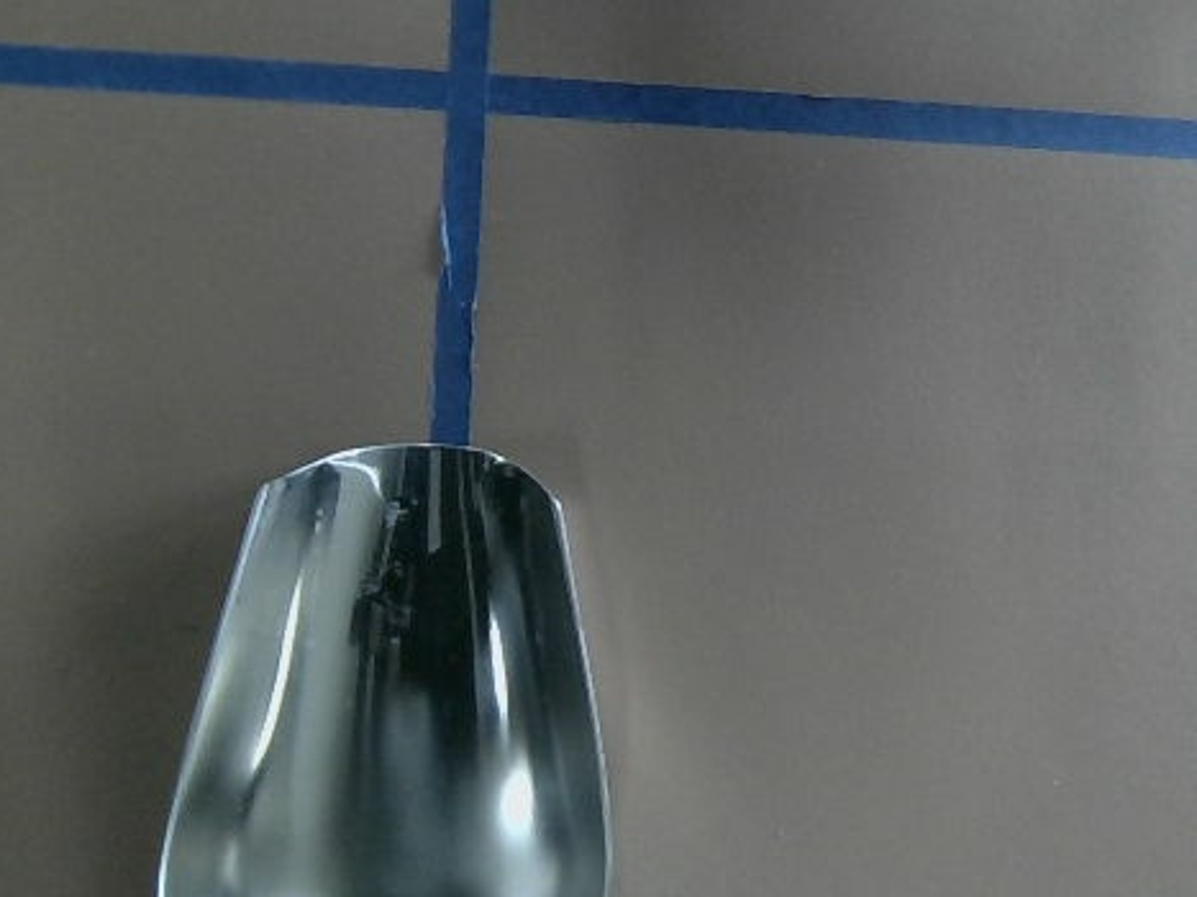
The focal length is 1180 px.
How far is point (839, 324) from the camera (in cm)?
30.8
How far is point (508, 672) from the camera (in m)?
0.285
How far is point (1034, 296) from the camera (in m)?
0.311
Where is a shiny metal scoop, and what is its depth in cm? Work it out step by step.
Position in the image: (383, 885)
Opposite edges: (190, 738), (605, 818)
Size in pixels = √((605 − 190)² + (818 − 738)²) = 423 px
True size ≈ 9.6 cm
Depth = focal length × true size / size in pixels = 1180 × 9.6 / 423 = 26.8 cm
